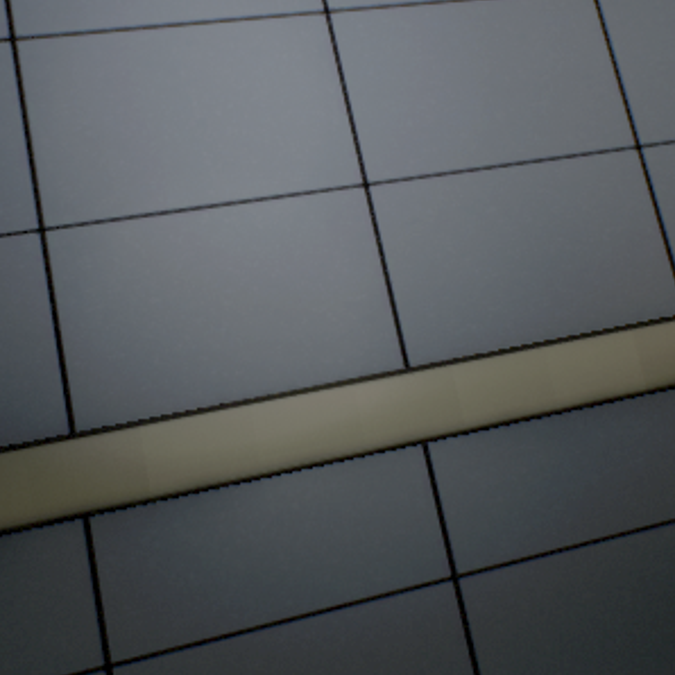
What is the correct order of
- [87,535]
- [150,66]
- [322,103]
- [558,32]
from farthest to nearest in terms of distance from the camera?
[558,32]
[322,103]
[150,66]
[87,535]

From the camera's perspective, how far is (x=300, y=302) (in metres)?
1.78

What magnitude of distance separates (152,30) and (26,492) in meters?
1.15

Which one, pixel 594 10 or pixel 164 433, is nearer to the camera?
pixel 164 433

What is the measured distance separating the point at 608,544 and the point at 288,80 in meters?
1.42

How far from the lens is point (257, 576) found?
1683 millimetres

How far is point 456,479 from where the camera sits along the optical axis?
185 centimetres

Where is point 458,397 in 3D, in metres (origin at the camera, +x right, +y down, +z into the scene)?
(0.28, 0.13, 1.81)

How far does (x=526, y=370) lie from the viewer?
1.87 m

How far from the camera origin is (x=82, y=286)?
163 cm

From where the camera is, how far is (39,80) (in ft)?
5.39

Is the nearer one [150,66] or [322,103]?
[150,66]

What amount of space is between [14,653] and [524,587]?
1.18 m

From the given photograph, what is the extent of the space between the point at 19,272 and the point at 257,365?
596 millimetres

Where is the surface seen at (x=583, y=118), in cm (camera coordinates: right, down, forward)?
(67, -62, 207)

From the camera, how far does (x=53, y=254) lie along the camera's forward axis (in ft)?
5.30

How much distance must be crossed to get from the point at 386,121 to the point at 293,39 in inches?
12.8

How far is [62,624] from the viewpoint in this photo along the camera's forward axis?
155 centimetres

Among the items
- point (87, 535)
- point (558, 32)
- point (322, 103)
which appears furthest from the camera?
point (558, 32)

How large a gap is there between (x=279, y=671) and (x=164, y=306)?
856mm

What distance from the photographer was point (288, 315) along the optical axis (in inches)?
69.5

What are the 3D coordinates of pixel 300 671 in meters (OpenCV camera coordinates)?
(-0.10, 0.74, 1.69)
